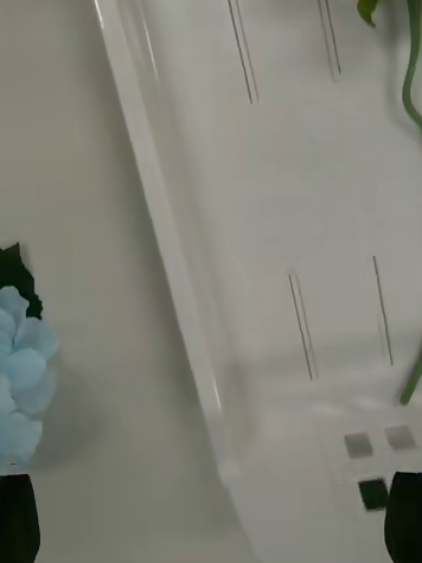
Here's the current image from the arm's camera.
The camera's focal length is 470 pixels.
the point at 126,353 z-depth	12.7 inches
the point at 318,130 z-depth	10.3 inches
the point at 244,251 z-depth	11.2 inches
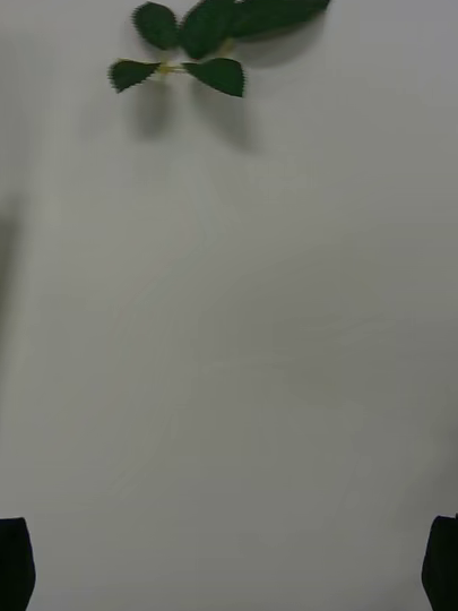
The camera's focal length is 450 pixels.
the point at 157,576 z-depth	8.3 inches
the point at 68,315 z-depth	9.6 inches
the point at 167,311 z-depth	9.6 inches
